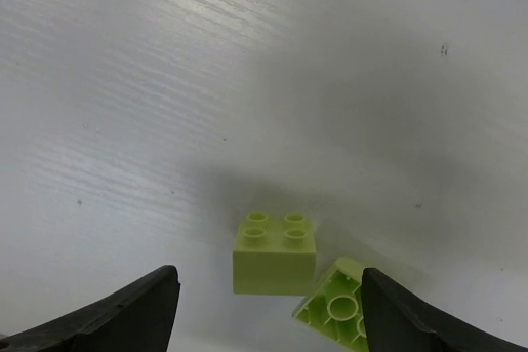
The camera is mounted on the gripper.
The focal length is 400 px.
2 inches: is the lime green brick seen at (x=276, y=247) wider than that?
no

